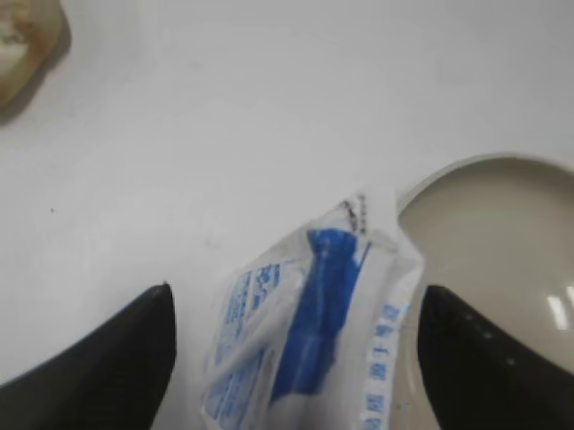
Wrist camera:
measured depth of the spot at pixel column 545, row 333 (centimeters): 24
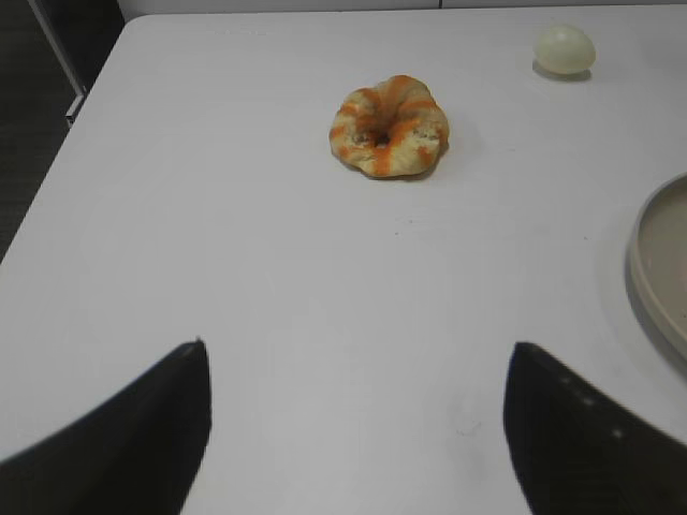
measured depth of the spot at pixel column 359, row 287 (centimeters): 38
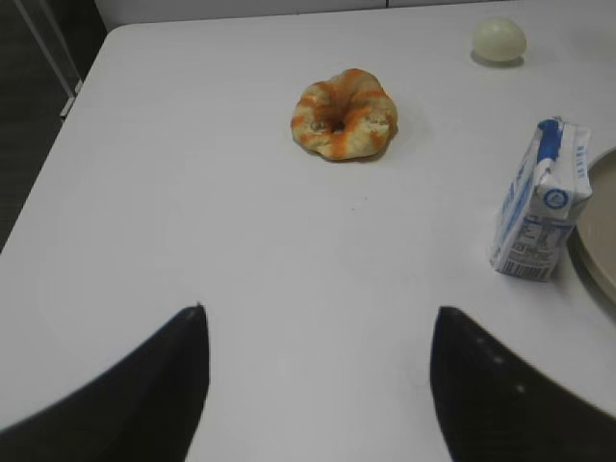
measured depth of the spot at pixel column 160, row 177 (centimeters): 44
